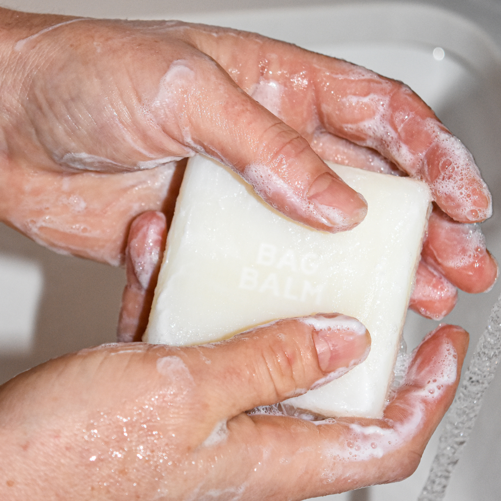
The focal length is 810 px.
0.04 m of clearance, enough for the cream-colored soap at (291, 272)?
No.
How far away from the viewer does the cream-colored soap at (291, 272) sit? In m, please.
0.253
